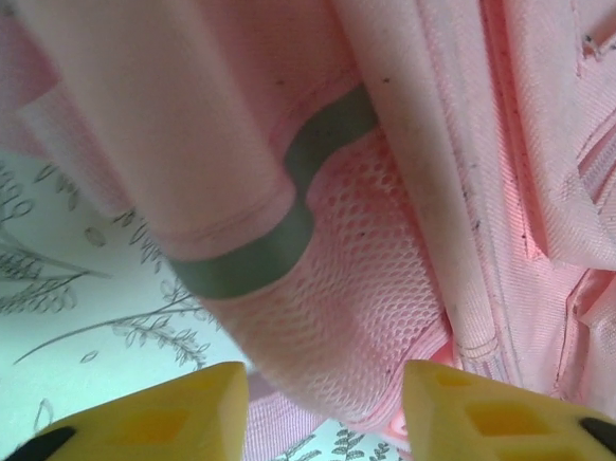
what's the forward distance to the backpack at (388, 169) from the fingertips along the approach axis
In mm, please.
29
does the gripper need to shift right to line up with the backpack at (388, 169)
yes
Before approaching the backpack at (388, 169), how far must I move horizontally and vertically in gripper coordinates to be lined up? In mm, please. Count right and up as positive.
16, 40
